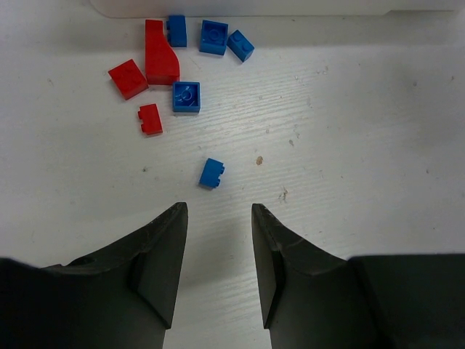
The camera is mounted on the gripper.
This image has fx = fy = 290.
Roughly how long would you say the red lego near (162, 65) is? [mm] 34 mm
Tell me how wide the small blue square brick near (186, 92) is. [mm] 16 mm
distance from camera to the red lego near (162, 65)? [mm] 159 mm
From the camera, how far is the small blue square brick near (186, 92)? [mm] 169 mm
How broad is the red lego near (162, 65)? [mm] 16 mm
